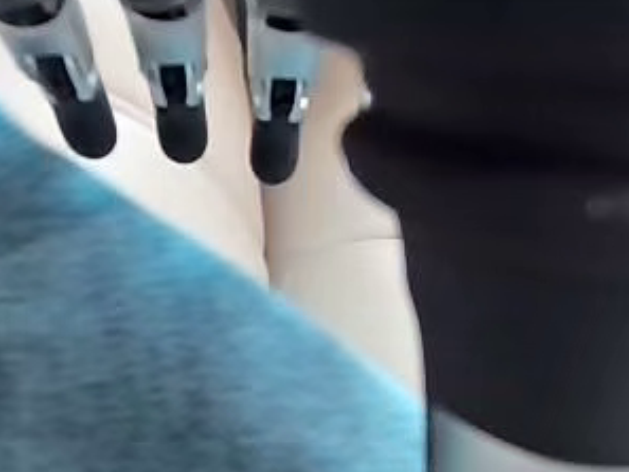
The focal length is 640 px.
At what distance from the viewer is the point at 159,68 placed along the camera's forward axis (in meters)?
0.13

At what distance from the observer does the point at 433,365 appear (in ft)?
0.20

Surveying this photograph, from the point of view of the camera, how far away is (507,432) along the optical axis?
5.7 centimetres

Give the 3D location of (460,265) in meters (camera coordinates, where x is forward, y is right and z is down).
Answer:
(0.053, 0.012, 0.003)

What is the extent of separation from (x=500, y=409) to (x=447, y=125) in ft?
0.08

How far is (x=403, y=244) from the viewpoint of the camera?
0.06 m

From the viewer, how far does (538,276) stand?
0.05 metres

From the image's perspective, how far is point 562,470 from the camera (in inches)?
2.17

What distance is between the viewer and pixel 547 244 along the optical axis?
1.89 inches

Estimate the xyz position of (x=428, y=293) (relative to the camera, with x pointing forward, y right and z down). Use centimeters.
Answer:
(5.7, 1.0, 0.5)

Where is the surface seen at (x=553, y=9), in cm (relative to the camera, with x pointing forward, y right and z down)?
(4.3, 1.5, -1.4)

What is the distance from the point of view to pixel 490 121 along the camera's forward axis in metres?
0.05

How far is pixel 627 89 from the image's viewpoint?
4.5cm
